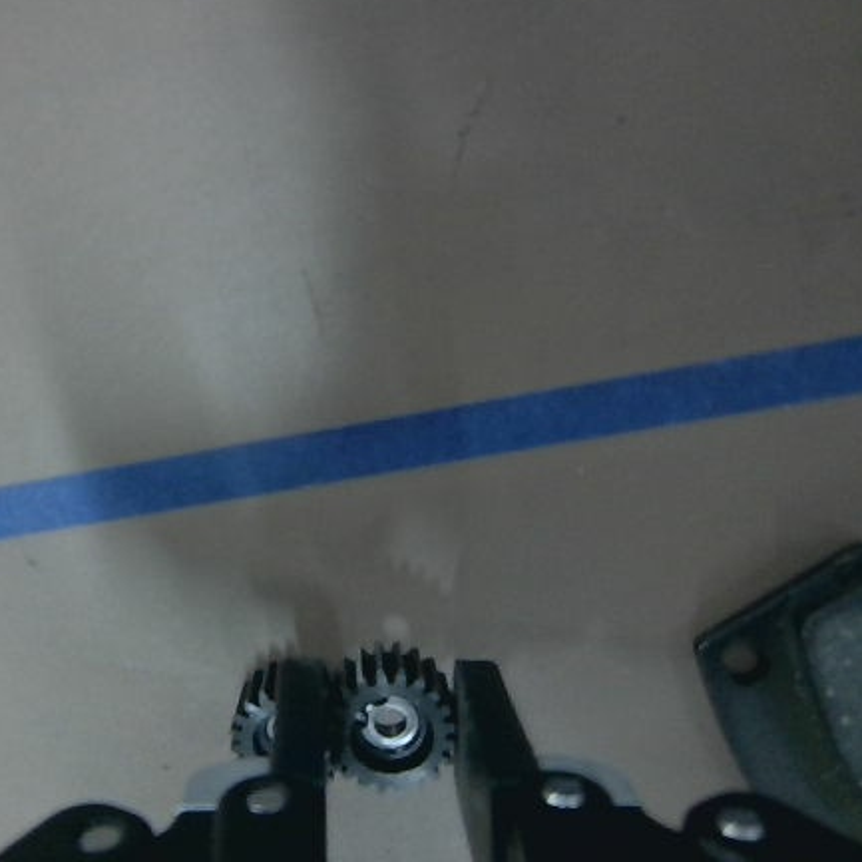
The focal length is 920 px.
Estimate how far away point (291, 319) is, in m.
0.161
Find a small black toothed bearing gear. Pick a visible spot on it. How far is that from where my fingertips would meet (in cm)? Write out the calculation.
Where the fingertips would meet: at (387, 719), depth ≈ 16.0 cm
Small black toothed bearing gear: at (397, 697), depth ≈ 15.6 cm
Forward = object depth - fingertip depth = 15.6 - 16.0 = -0.4 cm
Right of the fingertips ≈ 0.1 cm
Down from the fingertips ≈ -0.5 cm
Straight-line distance = sqrt(forward^2 + right^2 + down^2) = sqrt((-0.4)^2 + 0.1^2 + (-0.5)^2) = 0.6 cm
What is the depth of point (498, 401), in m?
0.161
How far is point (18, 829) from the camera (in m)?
0.188
